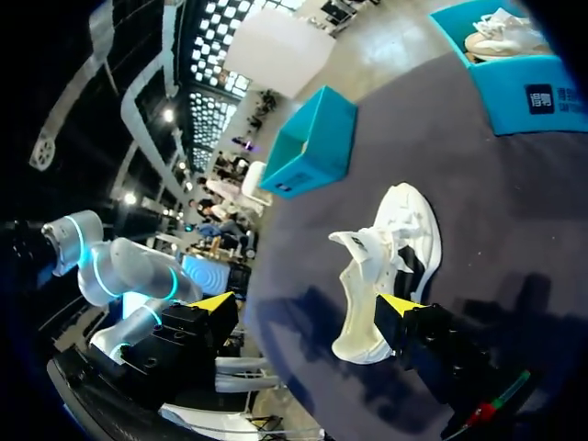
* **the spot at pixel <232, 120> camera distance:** 5.64 m
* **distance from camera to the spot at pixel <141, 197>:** 4.63 m
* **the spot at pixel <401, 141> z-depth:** 0.37 m
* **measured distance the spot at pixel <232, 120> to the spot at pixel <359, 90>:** 5.09 m
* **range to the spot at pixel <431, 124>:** 0.30 m
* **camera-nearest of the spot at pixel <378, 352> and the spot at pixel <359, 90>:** the spot at pixel <378, 352>
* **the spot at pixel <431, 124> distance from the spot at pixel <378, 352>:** 0.42 m
